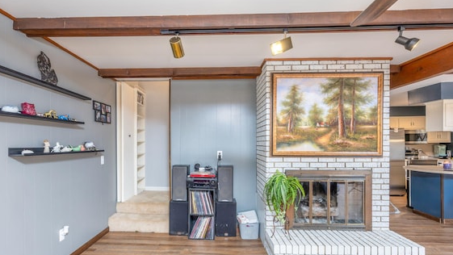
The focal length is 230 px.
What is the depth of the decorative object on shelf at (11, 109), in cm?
175.6
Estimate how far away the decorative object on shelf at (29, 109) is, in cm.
192.4
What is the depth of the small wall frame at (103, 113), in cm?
328.0
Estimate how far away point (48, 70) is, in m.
2.254
